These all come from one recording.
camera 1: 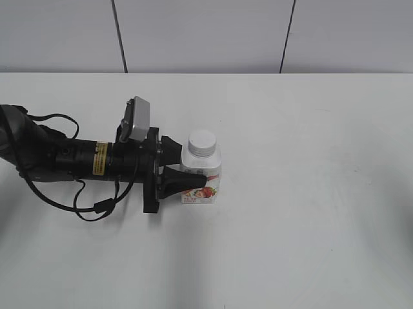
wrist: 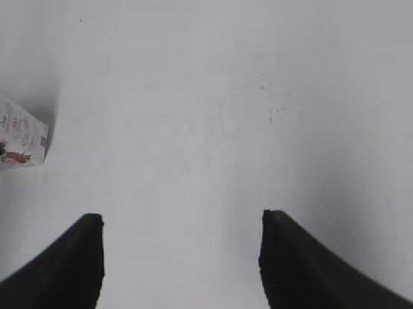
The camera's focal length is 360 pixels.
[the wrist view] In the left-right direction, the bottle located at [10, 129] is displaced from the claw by 16.5 centimetres left.
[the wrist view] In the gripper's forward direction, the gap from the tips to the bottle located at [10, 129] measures 24.8 centimetres.
